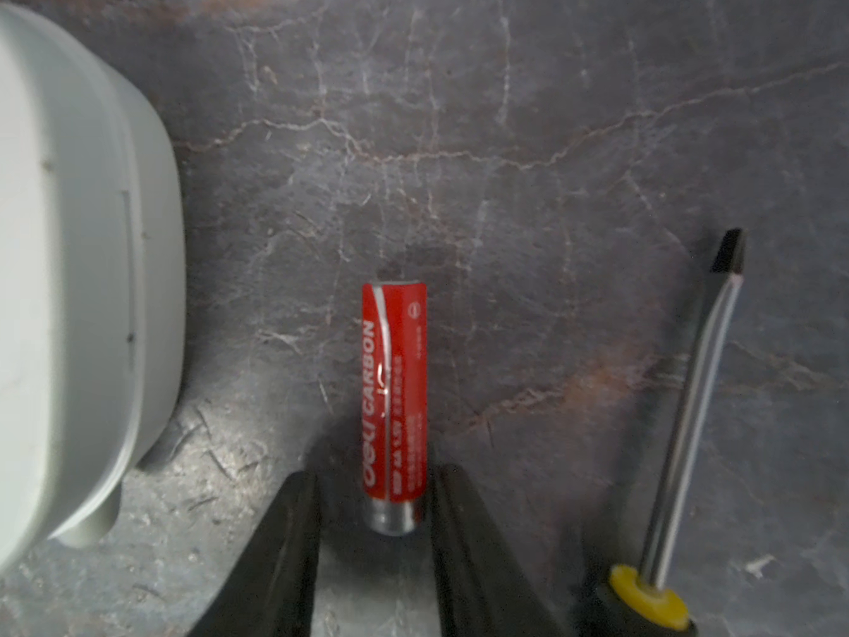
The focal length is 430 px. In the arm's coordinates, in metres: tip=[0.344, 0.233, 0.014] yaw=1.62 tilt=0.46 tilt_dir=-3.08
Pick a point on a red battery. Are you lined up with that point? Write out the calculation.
Red battery: at (390, 330)
Spot straight below the gripper: (378, 504)
Error right in the image ≈ 0.003 m
Error up in the image ≈ 0.038 m
Image right, in the arm's axes = (cos(yaw), sin(yaw)) = (cos(1.62), sin(1.62)) = (-0.049, 0.999)
Image up, in the arm's axes = (-sin(yaw), cos(yaw)) = (-0.999, -0.049)
Move = error right × image right + error up × image up = 0.003 × (-0.049, 0.999) + 0.038 × (-0.999, -0.049) = (-0.038, 0.001) m
New position = tip + move = (0.344, 0.233) + (-0.038, 0.001) = (0.306, 0.234) m
Length of the move = √((-0.038)² + 0.001²) = 0.038 m
Lined up (within 0.02 m)? 0.038 ≥ 0.02, so no
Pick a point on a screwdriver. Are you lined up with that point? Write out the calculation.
Screwdriver: at (643, 623)
Spot straight below the gripper: (378, 504)
Error right in the image ≈ 0.053 m
Error up in the image ≈ -0.017 m
Image right, in the arm's axes = (cos(yaw), sin(yaw)) = (cos(1.62), sin(1.62)) = (-0.049, 0.999)
Image up, in the arm's axes = (-sin(yaw), cos(yaw)) = (-0.999, -0.049)
Move = error right × image right + error up × image up = 0.053 × (-0.049, 0.999) + (-0.017) × (-0.999, -0.049) = (0.014, 0.054) m
New position = tip + move = (0.344, 0.233) + (0.014, 0.054) = (0.358, 0.287) m
Length of the move = √(0.014² + 0.054²) = 0.056 m
Lined up (within 0.02 m)? 0.056 ≥ 0.02, so no
